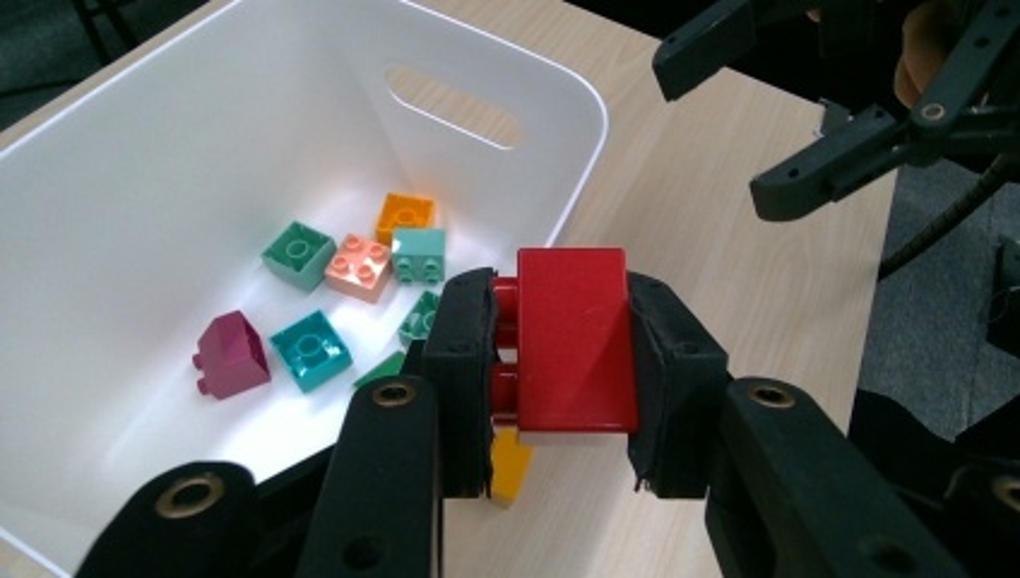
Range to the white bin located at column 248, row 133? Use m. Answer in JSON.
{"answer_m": 0.274}
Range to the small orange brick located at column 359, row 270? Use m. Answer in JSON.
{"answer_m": 0.311}
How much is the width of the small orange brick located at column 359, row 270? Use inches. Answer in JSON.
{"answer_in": 1.3}
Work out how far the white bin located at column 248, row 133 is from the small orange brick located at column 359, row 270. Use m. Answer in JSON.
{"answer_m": 0.094}
